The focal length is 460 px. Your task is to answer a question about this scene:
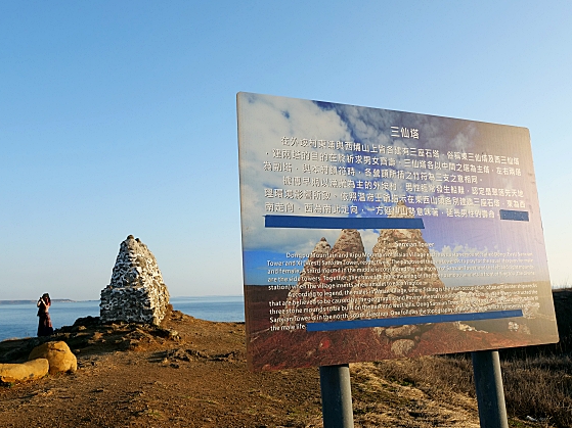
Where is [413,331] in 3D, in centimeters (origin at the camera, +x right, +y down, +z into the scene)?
(115, 106, 416)

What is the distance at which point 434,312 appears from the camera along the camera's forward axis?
4.30 meters

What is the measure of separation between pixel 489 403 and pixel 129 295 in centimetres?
1038

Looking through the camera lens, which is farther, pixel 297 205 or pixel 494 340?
pixel 494 340

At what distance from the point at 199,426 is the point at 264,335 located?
2659mm

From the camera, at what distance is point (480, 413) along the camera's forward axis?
4.84 metres

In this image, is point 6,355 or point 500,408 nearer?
point 500,408

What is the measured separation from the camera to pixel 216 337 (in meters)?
12.5

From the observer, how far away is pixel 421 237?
436 centimetres

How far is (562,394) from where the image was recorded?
319 inches

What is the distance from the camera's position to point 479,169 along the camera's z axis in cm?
499

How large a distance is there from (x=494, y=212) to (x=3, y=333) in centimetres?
4597

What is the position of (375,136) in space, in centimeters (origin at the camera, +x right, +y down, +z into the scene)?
(86, -75, 445)

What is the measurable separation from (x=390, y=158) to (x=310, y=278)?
1.50m

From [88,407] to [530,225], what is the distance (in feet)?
19.2

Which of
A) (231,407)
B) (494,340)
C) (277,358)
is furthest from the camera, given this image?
(231,407)

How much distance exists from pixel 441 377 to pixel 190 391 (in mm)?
5190

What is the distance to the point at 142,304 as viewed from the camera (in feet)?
42.1

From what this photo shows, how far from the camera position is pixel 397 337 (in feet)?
13.3

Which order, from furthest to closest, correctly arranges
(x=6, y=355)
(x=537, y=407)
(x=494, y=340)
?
(x=6, y=355) → (x=537, y=407) → (x=494, y=340)

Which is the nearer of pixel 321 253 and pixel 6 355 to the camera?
pixel 321 253

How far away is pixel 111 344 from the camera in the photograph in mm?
10608

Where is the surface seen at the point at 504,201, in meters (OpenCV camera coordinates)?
(2.36, -0.13, 5.02)
